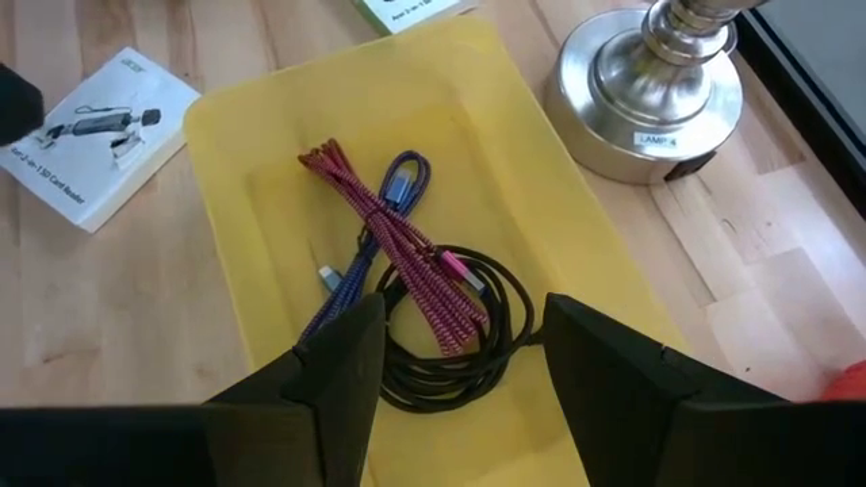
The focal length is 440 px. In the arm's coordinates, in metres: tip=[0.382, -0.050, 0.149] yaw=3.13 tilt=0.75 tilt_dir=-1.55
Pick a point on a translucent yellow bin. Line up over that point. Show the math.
Translucent yellow bin: at (422, 92)
Where the gripper would land: (458, 373)
Gap right in the picture ≈ -0.021 m
Gap up in the picture ≈ 0.197 m
Picture right, in the arm's axes = (cos(yaw), sin(yaw)) = (cos(3.13), sin(3.13)) = (-1.000, 0.012)
Picture up, in the arm's axes = (-sin(yaw), cos(yaw)) = (-0.012, -1.000)
Move = gap right × picture right + gap up × picture up = -0.021 × (-1.000, 0.012) + 0.197 × (-0.012, -1.000) = (0.019, -0.197) m
Goal = tip + move = (0.382, -0.050) + (0.019, -0.197) = (0.401, -0.247) m
Distance to move = √(0.019² + (-0.197)²) = 0.198 m
Lined up before the move (within 0.02 m)? 0.198 ≥ 0.02, so no
